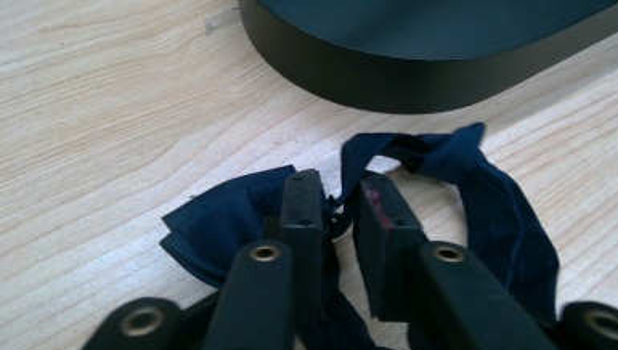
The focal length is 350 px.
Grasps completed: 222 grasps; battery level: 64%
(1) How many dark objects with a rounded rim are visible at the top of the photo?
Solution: One
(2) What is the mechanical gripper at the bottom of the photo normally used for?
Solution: Grasping and holding objects
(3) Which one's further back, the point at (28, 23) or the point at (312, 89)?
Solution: point at (28, 23)
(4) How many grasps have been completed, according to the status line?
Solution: The status line states that 222 grasps have been completed.
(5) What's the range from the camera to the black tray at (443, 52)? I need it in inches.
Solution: 4.6
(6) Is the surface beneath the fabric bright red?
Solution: No, the surface is a pale colour with a wood-grain pattern.
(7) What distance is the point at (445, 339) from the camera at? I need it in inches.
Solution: 2.2
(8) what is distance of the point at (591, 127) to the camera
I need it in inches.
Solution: 5.5
